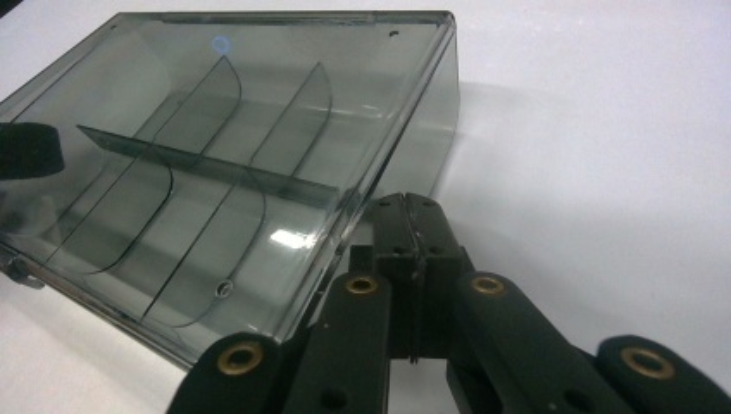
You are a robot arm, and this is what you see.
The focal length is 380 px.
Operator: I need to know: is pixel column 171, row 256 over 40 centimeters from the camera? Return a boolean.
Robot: False
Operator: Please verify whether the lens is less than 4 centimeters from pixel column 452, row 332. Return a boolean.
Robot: False
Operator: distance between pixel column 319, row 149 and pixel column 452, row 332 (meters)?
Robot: 0.12 meters.
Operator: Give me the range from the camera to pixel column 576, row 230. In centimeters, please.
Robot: 12 centimeters.
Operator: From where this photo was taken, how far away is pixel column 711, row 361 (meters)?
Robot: 0.10 meters.
